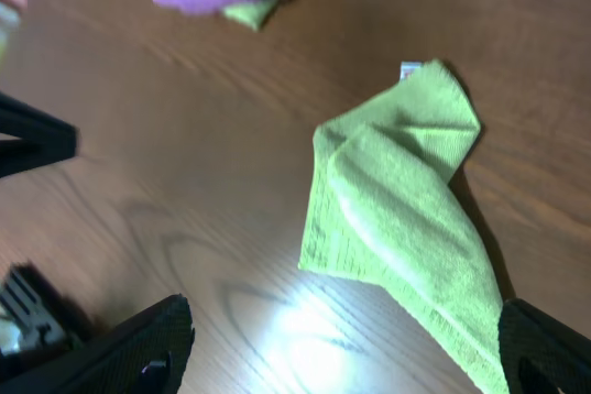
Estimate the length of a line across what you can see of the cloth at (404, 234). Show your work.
True span ≈ 17.4 cm
Endpoints: (302, 248), (473, 226)
Span in pixels = √((473 − 302)² + (248 − 226)²) = 172 px
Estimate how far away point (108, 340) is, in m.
0.067
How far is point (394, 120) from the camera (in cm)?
36.0
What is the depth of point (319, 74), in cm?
41.7
